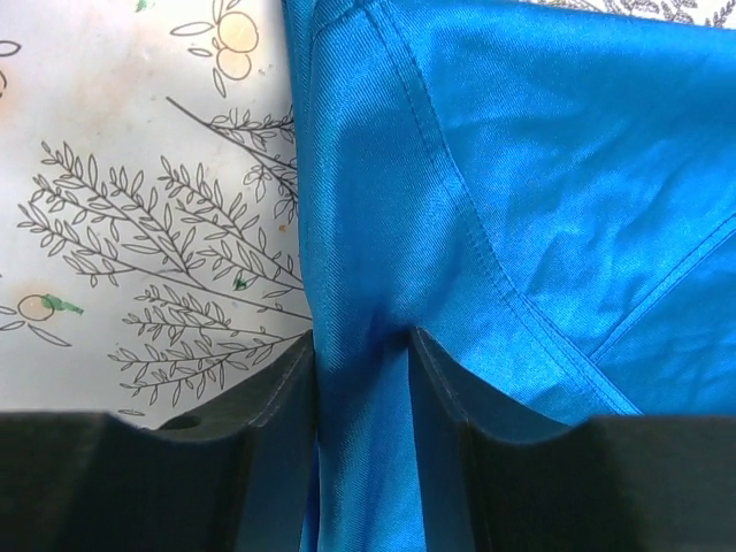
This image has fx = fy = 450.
camera range to the surface at <380, 182> = 5 inches
camera range to the surface at <179, 188> = 5 inches
camera range to the surface at <317, 492> = 6 inches
camera range to the surface at <147, 408> = 6 inches
camera range to the surface at <192, 221> = 5 inches
camera range to the surface at <138, 123> = 5 inches
